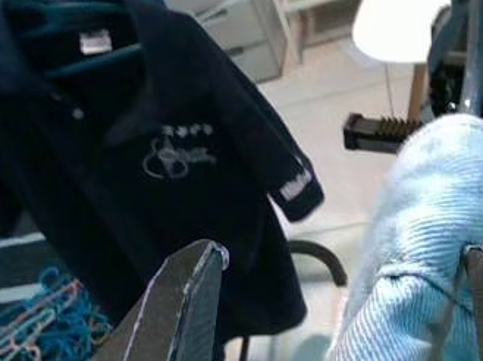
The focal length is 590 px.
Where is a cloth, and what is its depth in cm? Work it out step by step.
Position in the image: (141, 156)
Endpoints: (67, 265), (216, 45)
Span in the image = √((216 - 67)² + (265 - 45)²) = 266 px
Actual span ≈ 33.4 cm
Distance = focal length × actual span / span in the image = 590 × 33.4 / 266 = 74.1 cm
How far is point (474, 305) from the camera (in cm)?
10.4
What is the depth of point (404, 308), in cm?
10.4
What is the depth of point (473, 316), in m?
0.10
